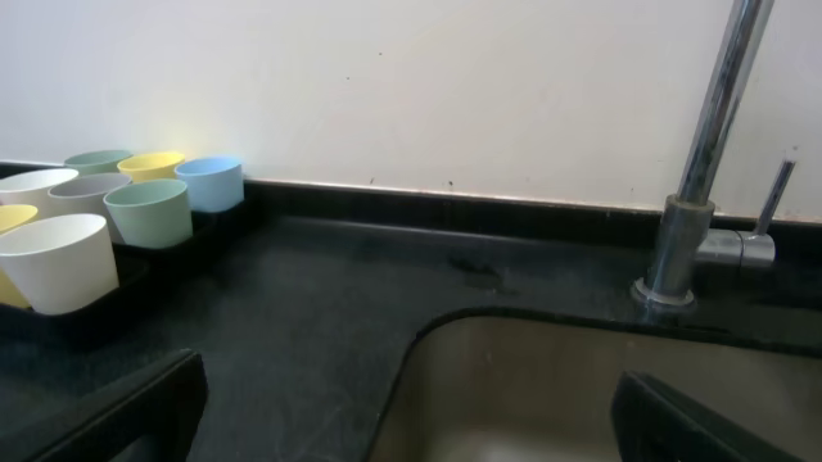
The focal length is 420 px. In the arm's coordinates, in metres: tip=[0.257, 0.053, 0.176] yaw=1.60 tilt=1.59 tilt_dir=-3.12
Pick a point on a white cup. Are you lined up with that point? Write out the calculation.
White cup: at (55, 250)
Going straight down, the gripper lands: below the picture
Gap right in the picture ≈ -0.277 m
Gap up in the picture ≈ 0.199 m
Picture right, in the arm's axes = (cos(yaw), sin(yaw)) = (cos(1.60), sin(1.60)) = (-0.029, 1.000)
Picture up, in the arm's axes = (-sin(yaw), cos(yaw)) = (-1.000, -0.029)
Move = gap right · picture right + gap up · picture up = -0.277 · (-0.029, 1.000) + 0.199 · (-1.000, -0.029) = (-0.191, -0.283) m
Target = tip + move = (0.257, 0.053) + (-0.191, -0.283) = (0.066, -0.230) m
Length of the move = √((-0.191)² + (-0.283)²) = 0.341 m
Lined up (within 0.02 m)? 0.341 ≥ 0.02, so no
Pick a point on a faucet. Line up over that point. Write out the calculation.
Faucet: at (691, 243)
Going straight down, the gripper lands: below the picture
Gap right in the picture ≈ 0.230 m
Gap up in the picture ≈ 0.241 m
Picture right, in the arm's axes = (cos(yaw), sin(yaw)) = (cos(1.60), sin(1.60)) = (-0.029, 1.000)
Picture up, in the arm's axes = (-sin(yaw), cos(yaw)) = (-1.000, -0.029)
Move = gap right · picture right + gap up · picture up = 0.230 · (-0.029, 1.000) + 0.241 · (-1.000, -0.029) = (-0.248, 0.223) m
Target = tip + move = (0.257, 0.053) + (-0.248, 0.223) = (0.009, 0.276) m
Length of the move = √((-0.248)² + 0.223²) = 0.334 m
Lined up already (within 0.02 m)? 0.334 ≥ 0.02, so no
